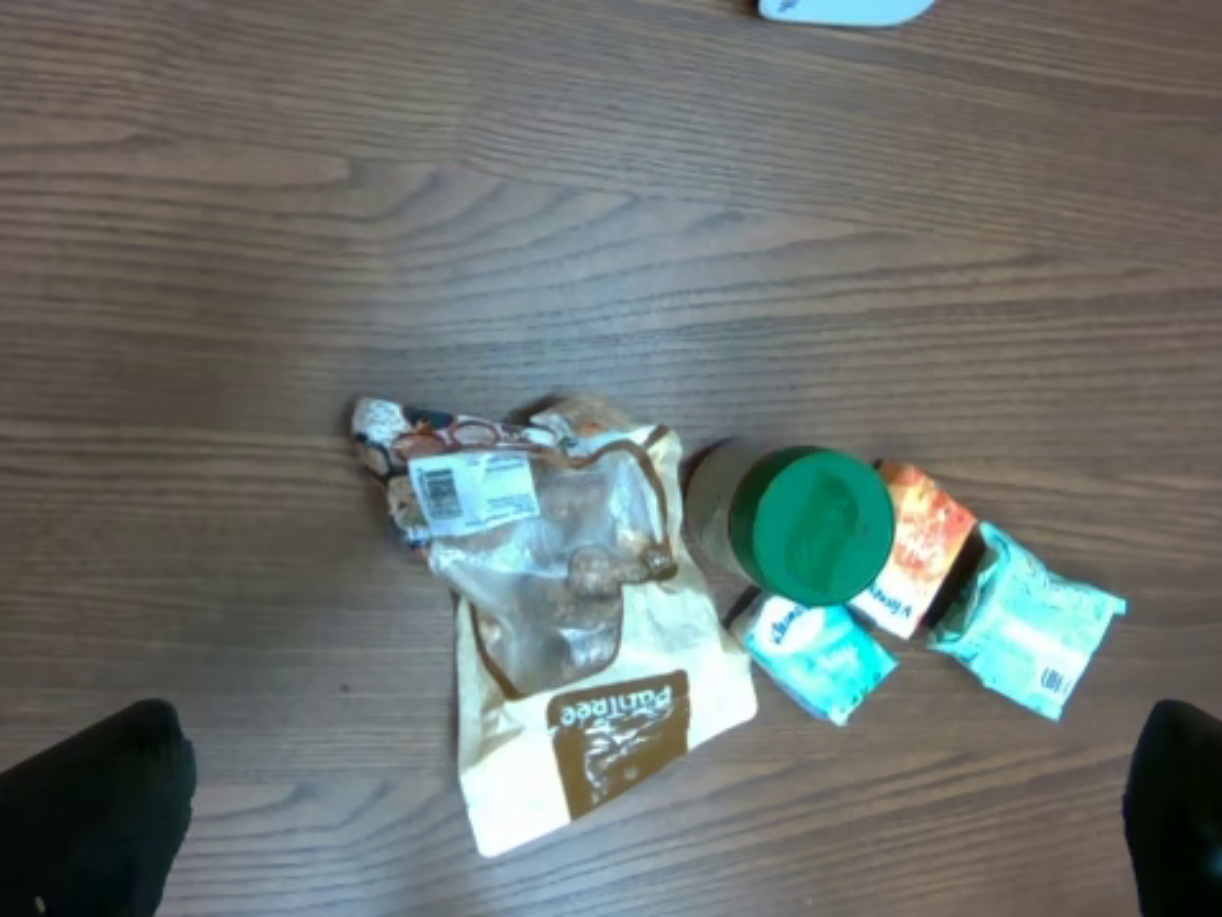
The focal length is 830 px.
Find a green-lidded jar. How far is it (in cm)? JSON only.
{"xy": [793, 518], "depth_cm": 33.7}
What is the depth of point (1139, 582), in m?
0.490
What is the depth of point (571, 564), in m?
0.372
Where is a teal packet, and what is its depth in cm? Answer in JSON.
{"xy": [1024, 622], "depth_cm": 43.7}
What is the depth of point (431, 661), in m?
0.392
